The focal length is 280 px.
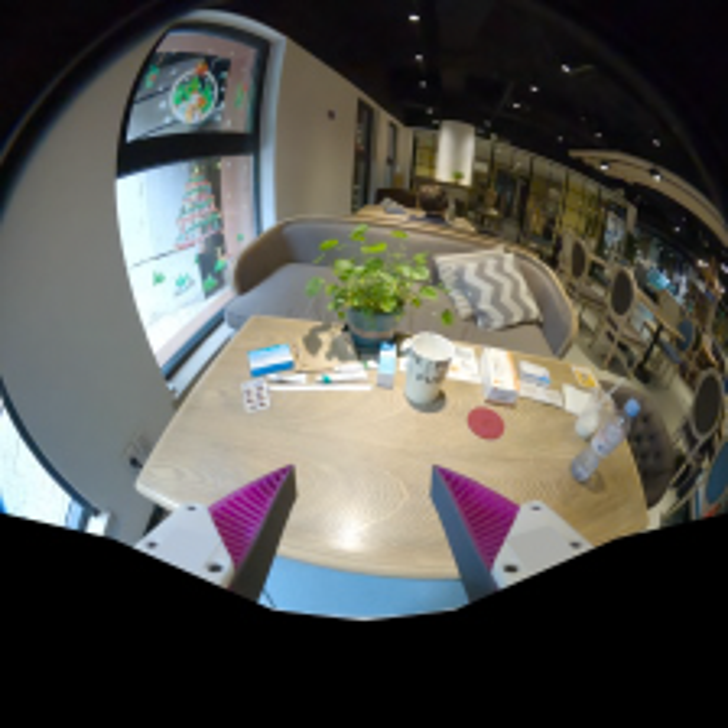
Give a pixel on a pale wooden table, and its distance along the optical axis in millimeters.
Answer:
(326,456), 494 millimeters

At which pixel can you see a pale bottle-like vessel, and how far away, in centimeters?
(596, 440), 40.2 centimeters

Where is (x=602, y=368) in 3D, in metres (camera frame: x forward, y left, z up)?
(2.036, -2.325, -0.063)

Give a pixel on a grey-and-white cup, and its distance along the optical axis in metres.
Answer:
(424, 372), 0.550 metres

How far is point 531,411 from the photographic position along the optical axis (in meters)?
0.607

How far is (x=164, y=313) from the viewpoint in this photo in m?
1.068

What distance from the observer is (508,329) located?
1.312 meters

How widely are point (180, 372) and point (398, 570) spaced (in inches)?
50.10

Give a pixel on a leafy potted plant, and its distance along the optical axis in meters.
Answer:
(375,287), 0.628 meters

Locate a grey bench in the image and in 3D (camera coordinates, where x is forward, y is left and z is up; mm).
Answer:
(550,303), at (1284, -1008, 319)

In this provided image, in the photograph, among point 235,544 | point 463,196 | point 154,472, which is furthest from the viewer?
point 463,196

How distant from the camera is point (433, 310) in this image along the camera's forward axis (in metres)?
1.410

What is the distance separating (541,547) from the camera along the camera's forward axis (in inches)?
2.49

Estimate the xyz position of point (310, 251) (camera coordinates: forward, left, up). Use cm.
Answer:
(169.8, 35.5, 70.6)

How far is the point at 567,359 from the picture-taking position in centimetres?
211.0

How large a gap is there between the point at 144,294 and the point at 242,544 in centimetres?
128.9

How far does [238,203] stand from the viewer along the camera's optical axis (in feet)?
4.763

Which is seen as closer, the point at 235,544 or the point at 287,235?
the point at 235,544

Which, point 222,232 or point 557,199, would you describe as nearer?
point 222,232

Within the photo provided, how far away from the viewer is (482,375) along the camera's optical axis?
0.684 meters

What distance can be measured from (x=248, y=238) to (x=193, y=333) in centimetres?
77.4

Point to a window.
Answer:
[180,229]

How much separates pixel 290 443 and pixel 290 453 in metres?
0.022
